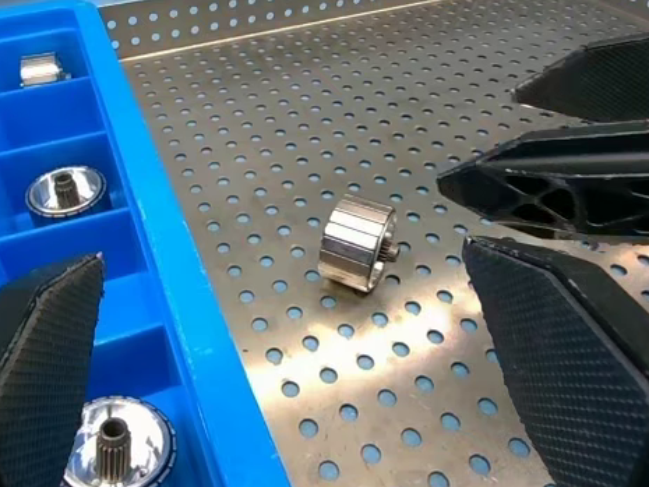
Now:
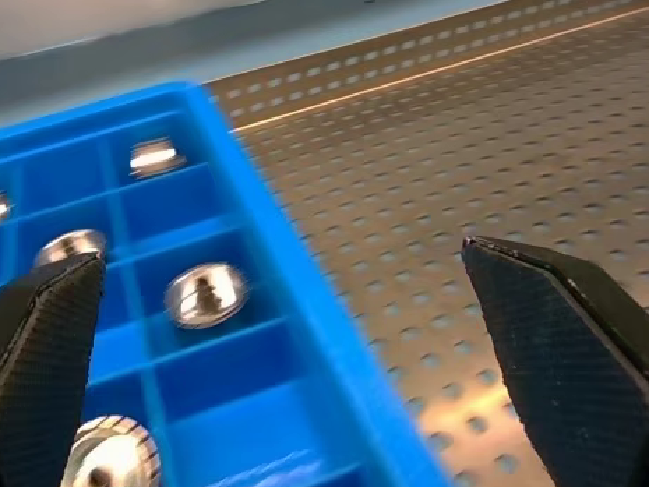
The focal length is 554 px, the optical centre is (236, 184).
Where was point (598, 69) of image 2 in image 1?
[475, 30]
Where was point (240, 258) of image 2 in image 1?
[106, 165]
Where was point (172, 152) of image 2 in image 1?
[55, 67]
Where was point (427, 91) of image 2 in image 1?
[320, 37]
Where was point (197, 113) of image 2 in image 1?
[83, 30]
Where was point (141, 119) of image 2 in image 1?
[31, 33]
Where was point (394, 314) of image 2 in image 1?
[245, 223]
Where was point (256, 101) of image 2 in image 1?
[154, 30]
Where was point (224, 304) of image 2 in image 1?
[80, 199]
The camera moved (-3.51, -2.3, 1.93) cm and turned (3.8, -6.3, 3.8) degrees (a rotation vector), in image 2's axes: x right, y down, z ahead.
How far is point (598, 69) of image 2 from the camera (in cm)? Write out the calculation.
In image 1: (475, 30)
Lens distortion: small
Corrected for the turn = (475, 30) rotated by (-3.8, 6.3, -3.8) degrees = (536, 44)
Shift in x = 536 − 598 = -62 px
Pixels from centre = 536 − 236 = 300 px
Depth = (focal length × move right − pixels from centre × move ahead) / shift = (554 × (-3.51) − 300 × 1.93) / (-62) = (-1944.54 − 579) / (-62) = -2523.54 / (-62) = 40.7 cm
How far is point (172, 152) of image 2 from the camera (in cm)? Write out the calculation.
In image 1: (55, 67)
Lens distortion: small
Corrected for the turn = (55, 67) rotated by (-3.8, 6.3, -3.8) degrees = (116, 117)
Shift in x = 116 − 172 = -56 px
Pixels from centre = 116 − 236 = -120 px
Depth = (focal length × move right − pixels from centre × move ahead) / shift = (554 × (-3.51) − (-120) × 1.93) / (-56) = (-1944.54 − (-231.6)) / (-56) = -1712.94 / (-56) = 30.6 cm
